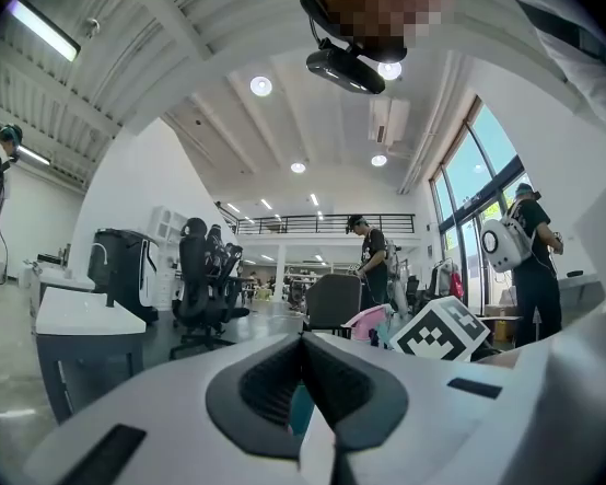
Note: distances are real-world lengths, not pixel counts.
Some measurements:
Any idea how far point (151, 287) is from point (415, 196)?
738.5 centimeters

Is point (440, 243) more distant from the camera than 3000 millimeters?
yes

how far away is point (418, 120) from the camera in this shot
363.7 centimeters

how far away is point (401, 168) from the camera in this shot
550.0 centimeters

